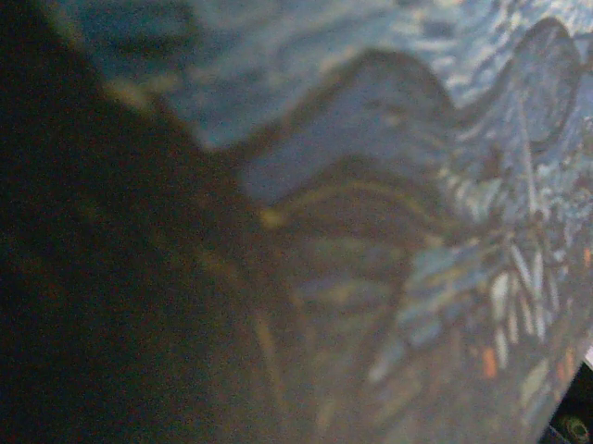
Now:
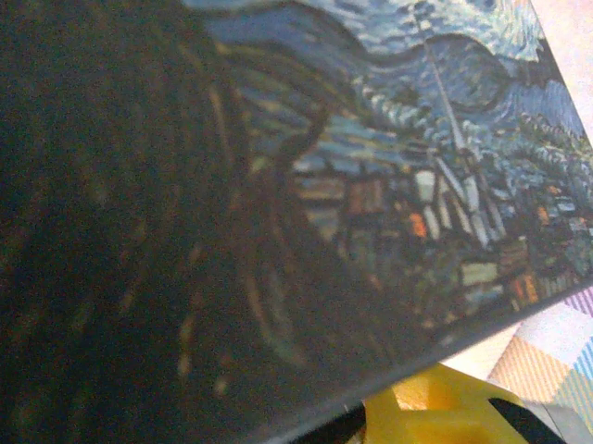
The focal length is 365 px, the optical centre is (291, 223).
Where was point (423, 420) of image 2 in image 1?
moved
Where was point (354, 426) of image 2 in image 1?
on the gripper
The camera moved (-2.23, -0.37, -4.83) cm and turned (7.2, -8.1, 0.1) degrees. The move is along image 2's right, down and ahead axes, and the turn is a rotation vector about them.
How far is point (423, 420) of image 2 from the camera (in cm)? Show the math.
In image 1: it moved, so can't triangulate
Estimated depth ≈ 5.7 cm
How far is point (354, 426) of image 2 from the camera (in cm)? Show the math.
In image 1: it moves with the camera, so can't triangulate
Estimated depth ≈ 5.8 cm
